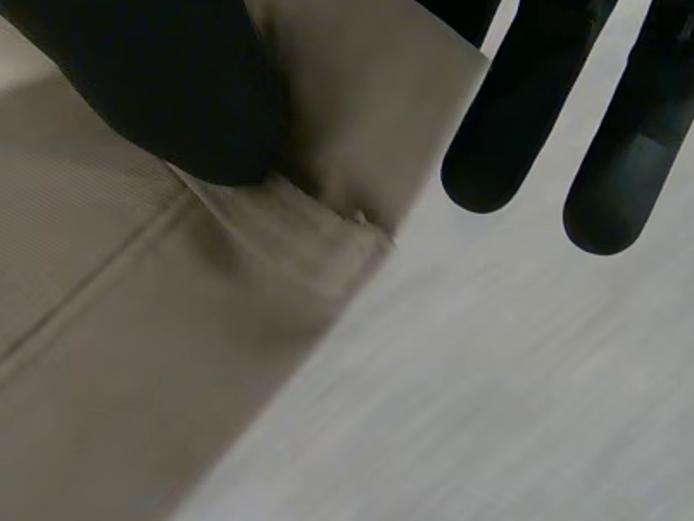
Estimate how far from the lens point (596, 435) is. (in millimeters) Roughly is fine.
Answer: 498 millimetres
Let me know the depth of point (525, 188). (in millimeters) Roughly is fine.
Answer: 516 millimetres
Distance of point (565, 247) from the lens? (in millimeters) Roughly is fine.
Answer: 509 millimetres
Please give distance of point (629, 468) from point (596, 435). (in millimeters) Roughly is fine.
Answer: 33 millimetres
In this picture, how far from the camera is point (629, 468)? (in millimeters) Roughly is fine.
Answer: 493 millimetres
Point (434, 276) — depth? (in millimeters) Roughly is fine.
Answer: 521 millimetres
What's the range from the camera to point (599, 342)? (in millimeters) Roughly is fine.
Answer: 502 millimetres
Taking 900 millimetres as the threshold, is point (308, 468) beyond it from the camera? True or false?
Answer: False
